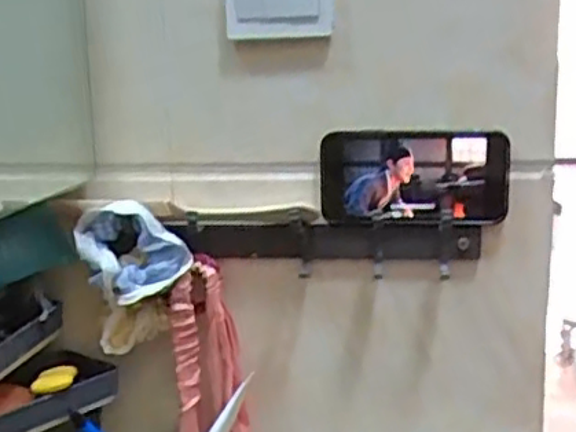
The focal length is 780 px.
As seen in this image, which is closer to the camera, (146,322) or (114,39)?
(114,39)

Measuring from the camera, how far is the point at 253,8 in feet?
1.951

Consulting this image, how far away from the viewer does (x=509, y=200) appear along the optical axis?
625 mm

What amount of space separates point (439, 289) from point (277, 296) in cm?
13.8

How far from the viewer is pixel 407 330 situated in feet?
2.173

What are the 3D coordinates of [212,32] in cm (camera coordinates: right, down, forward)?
(-6.5, -15.7, 66.5)

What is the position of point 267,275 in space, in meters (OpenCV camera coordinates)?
(-0.018, 0.052, 0.676)

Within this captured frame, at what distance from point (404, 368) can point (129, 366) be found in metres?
0.241

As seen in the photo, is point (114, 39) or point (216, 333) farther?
point (216, 333)

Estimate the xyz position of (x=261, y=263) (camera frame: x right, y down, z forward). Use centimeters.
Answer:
(-2.3, 4.1, 67.6)

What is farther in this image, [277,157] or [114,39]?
[277,157]

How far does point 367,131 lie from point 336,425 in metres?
0.258

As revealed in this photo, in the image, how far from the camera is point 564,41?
0.593m

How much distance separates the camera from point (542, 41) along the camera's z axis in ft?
1.968

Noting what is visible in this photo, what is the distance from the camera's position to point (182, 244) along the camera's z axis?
65.1cm

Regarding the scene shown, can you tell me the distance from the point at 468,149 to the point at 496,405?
0.225 m

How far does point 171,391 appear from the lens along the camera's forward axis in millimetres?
726

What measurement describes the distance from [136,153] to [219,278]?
0.427ft

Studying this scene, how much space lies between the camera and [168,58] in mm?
631

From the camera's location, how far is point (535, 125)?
2.005 feet

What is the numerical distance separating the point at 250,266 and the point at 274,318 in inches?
1.96
